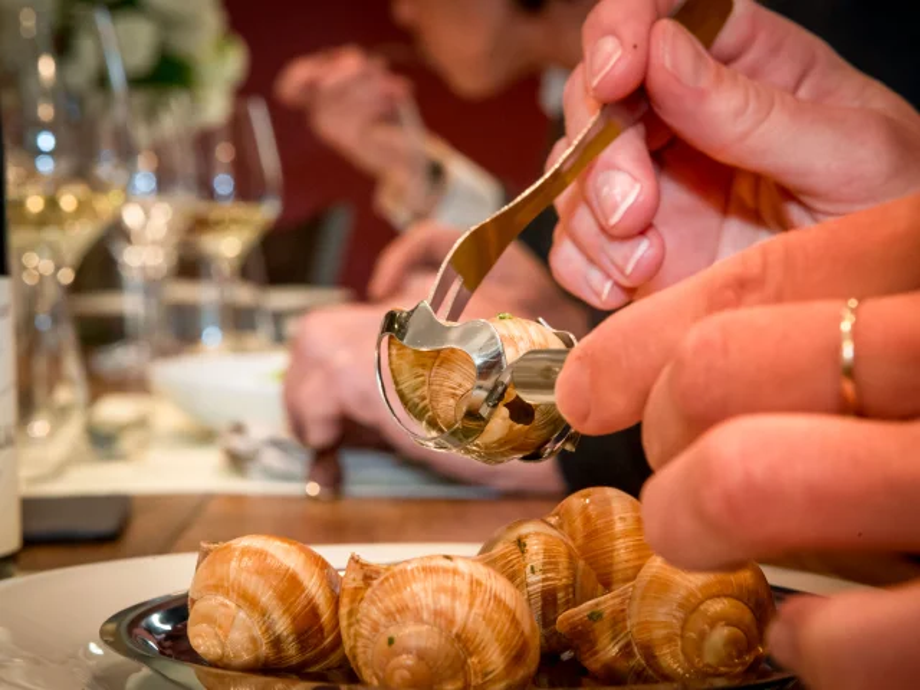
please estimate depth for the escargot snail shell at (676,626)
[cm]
35.0 centimetres.
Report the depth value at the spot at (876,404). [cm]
29.5 centimetres.
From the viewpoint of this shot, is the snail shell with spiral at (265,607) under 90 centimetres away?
Yes.
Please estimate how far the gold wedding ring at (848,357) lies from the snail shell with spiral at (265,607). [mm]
134 millimetres.
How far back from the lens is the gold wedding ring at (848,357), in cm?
29.5 centimetres.
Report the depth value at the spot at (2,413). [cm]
49.4 centimetres.
